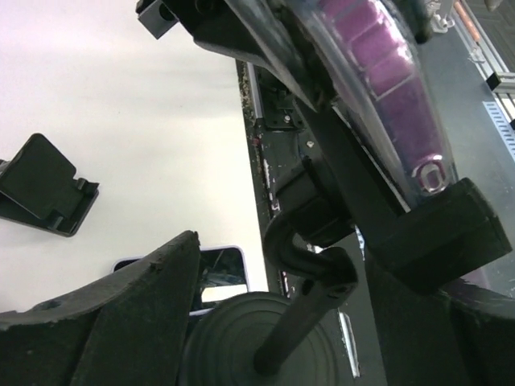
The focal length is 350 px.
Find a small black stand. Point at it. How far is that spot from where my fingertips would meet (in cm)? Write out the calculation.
Where the fingertips would meet: pixel (280, 237), depth: about 14.9 cm
Small black stand: pixel (35, 186), depth: about 35.0 cm
Ahead = object depth - fingertip depth = 35.0 - 14.9 = 20.1 cm
Right of the fingertips: about -25.2 cm
Down from the fingertips: about -2.6 cm
Distance = sqrt(ahead^2 + right^2 + down^2) = sqrt(20.1^2 + (-25.2)^2 + (-2.6)^2) = 32.3 cm
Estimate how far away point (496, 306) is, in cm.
6.9
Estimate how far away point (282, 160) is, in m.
0.52
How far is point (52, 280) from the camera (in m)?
0.38
